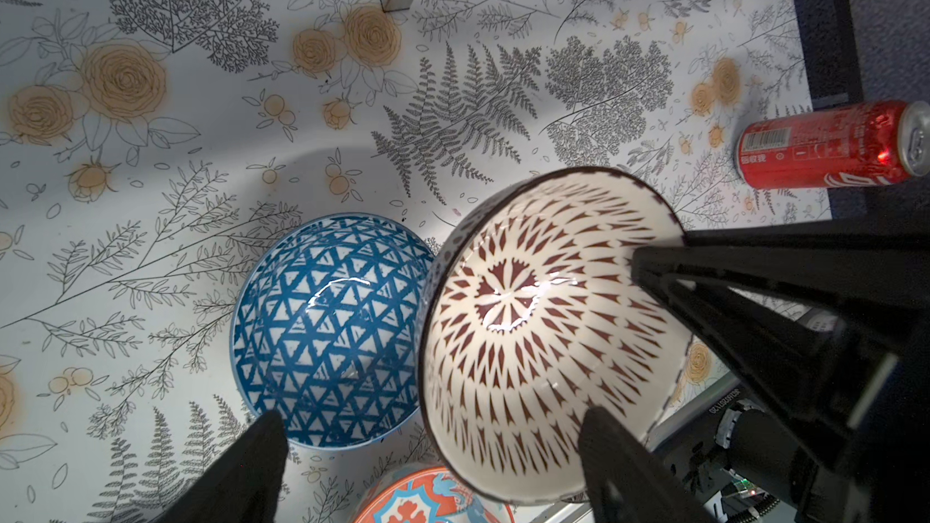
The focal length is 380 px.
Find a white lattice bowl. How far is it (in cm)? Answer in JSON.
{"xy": [544, 338], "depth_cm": 17.3}
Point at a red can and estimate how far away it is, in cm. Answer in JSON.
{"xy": [870, 143], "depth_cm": 29.1}
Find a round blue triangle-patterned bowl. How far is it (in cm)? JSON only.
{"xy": [329, 301], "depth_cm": 24.2}
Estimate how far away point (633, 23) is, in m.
0.340
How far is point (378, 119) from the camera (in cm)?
26.1
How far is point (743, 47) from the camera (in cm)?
39.2
